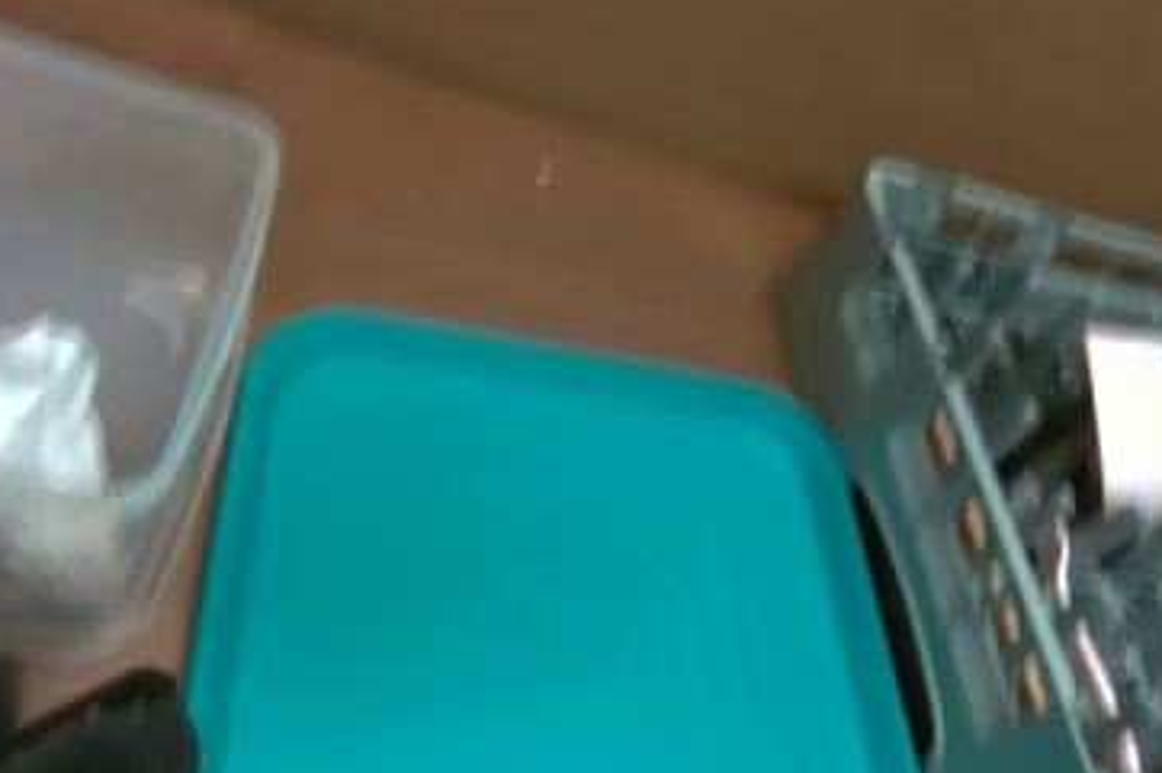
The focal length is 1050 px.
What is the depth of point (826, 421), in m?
0.592
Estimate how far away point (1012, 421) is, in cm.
55.7
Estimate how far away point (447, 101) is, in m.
0.638
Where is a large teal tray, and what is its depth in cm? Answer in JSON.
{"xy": [544, 691], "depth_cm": 42.8}
